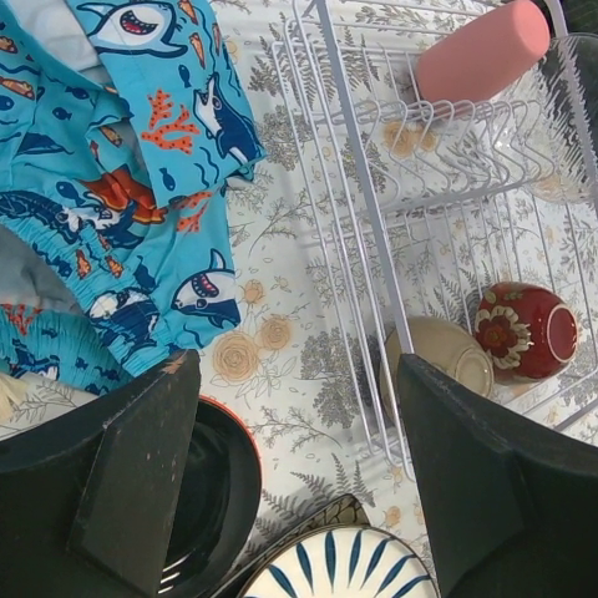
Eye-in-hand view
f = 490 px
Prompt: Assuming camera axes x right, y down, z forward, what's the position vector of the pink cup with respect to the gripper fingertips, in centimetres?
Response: (17.1, -24.3, 28.5)

